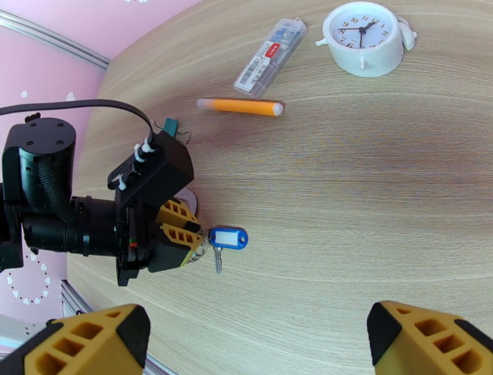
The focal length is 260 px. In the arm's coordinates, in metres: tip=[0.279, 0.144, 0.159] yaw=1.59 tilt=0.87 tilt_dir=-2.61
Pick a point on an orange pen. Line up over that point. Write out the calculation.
Orange pen: at (267, 108)
Going straight down, the gripper lands at: (341, 283)
Offset right in the picture ≈ -0.062 m
Offset up in the picture ≈ 0.185 m
Picture right, in the arm's axes = (cos(yaw), sin(yaw)) = (cos(1.59), sin(1.59)) = (-0.019, 1.000)
Picture up, in the arm's axes = (-sin(yaw), cos(yaw)) = (-1.000, -0.019)
Move = offset right × picture right + offset up × picture up = -0.062 × (-0.019, 1.000) + 0.185 × (-1.000, -0.019) = (-0.184, -0.066) m
New position = tip + move = (0.279, 0.144) + (-0.184, -0.066) = (0.095, 0.078) m
Length of the move = √((-0.184)² + (-0.066)²) = 0.195 m
Lined up before moving (within 0.02 m)? 0.195 ≥ 0.02, so no
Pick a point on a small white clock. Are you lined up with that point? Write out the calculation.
Small white clock: at (365, 37)
Going straight down, the gripper lands at: (341, 283)
Offset right in the picture ≈ 0.066 m
Offset up in the picture ≈ 0.234 m
Picture right, in the arm's axes = (cos(yaw), sin(yaw)) = (cos(1.59), sin(1.59)) = (-0.019, 1.000)
Picture up, in the arm's axes = (-sin(yaw), cos(yaw)) = (-1.000, -0.019)
Move = offset right × picture right + offset up × picture up = 0.066 × (-0.019, 1.000) + 0.234 × (-1.000, -0.019) = (-0.235, 0.062) m
New position = tip + move = (0.279, 0.144) + (-0.235, 0.062) = (0.044, 0.206) m
Length of the move = √((-0.235)² + 0.062²) = 0.243 m
Lined up (within 0.02 m)? 0.243 ≥ 0.02, so no
